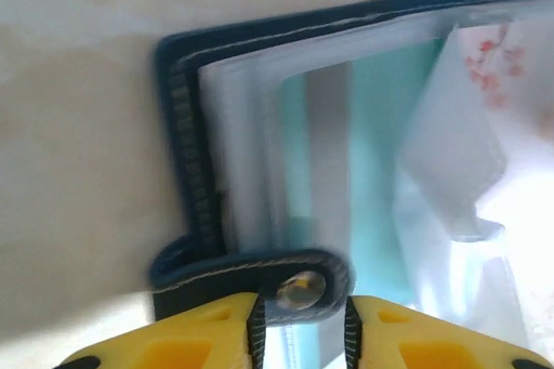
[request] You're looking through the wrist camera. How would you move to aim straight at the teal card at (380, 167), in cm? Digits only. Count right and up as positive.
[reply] [+2.0, +1.9]
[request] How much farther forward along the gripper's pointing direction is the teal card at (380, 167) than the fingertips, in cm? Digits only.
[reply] 3.5
